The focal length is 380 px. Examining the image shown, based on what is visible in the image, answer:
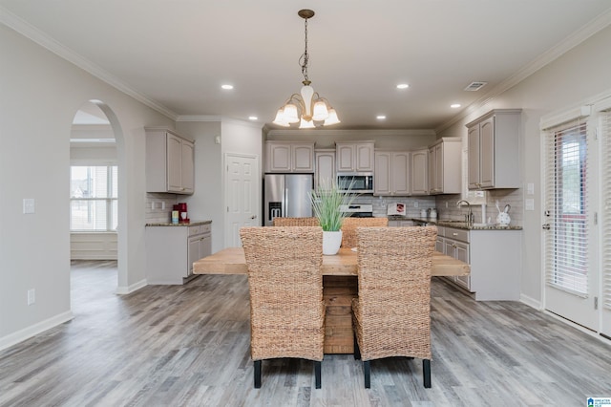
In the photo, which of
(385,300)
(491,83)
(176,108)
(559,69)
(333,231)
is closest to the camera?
(385,300)

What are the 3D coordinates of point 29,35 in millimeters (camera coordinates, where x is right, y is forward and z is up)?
(-2355, 3203, 1428)

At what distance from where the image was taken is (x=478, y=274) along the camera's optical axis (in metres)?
4.38

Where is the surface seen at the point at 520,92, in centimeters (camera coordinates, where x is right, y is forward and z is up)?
(250, 436, 129)

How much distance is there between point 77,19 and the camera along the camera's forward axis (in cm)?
305

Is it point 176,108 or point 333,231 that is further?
point 176,108

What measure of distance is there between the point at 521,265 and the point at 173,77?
15.1 feet

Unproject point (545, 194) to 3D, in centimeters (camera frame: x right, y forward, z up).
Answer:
(247, 387, 9)

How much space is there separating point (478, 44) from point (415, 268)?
251cm

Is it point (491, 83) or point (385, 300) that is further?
point (491, 83)

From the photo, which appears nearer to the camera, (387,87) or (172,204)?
(387,87)

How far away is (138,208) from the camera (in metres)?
5.11

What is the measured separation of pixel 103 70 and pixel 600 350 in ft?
17.5

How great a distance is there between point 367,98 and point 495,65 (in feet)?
5.70

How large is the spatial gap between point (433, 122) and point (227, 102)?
12.5ft

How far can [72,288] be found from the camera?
504 centimetres

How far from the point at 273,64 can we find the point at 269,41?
57 cm

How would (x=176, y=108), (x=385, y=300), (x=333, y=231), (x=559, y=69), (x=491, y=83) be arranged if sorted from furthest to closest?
(x=176, y=108) > (x=491, y=83) > (x=559, y=69) > (x=333, y=231) > (x=385, y=300)

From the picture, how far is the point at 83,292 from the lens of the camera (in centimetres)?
478

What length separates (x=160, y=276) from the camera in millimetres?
5305

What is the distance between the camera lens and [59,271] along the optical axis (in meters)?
3.60

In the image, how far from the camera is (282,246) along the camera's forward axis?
2084 millimetres

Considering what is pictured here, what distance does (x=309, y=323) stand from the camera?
2.18 meters
